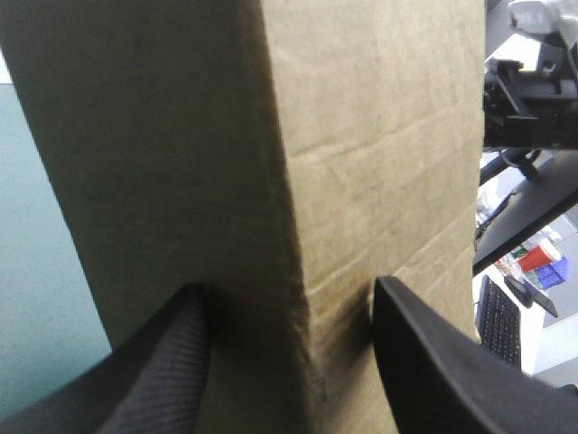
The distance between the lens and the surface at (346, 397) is 0.119 m.
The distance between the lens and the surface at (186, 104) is 0.096 m.
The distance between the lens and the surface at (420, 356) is 0.084 m.
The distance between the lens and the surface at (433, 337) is 0.085 m.
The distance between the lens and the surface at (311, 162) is 0.094 m.
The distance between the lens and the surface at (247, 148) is 0.089 m.
